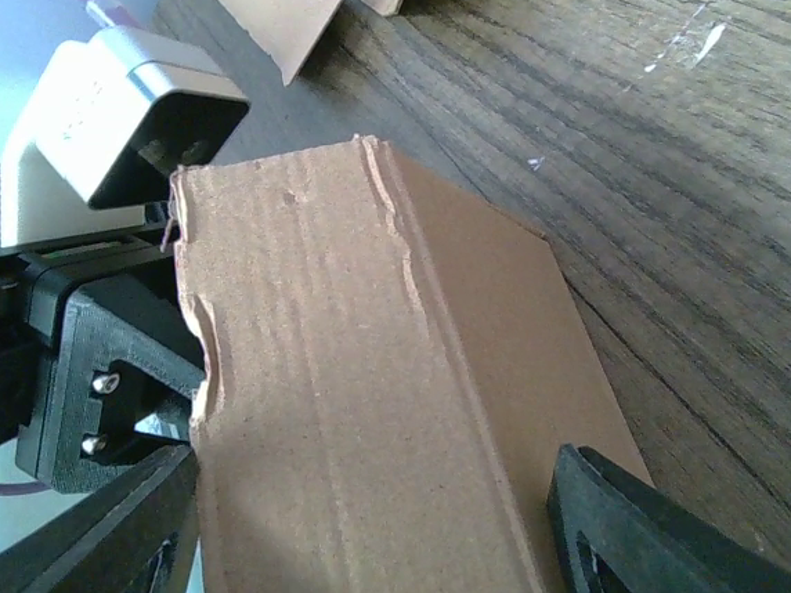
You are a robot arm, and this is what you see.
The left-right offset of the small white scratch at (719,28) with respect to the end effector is 4.1in to the right.
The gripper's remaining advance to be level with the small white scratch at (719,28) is 4.4in.
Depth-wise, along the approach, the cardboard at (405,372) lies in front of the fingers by 0.3in.
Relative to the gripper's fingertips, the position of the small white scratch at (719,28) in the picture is higher.
